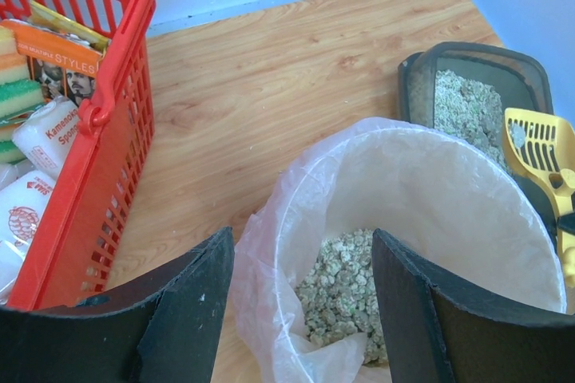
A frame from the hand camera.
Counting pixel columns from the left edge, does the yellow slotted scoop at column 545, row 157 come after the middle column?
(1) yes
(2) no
1
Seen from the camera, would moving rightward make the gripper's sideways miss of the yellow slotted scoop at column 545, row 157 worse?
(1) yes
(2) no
2
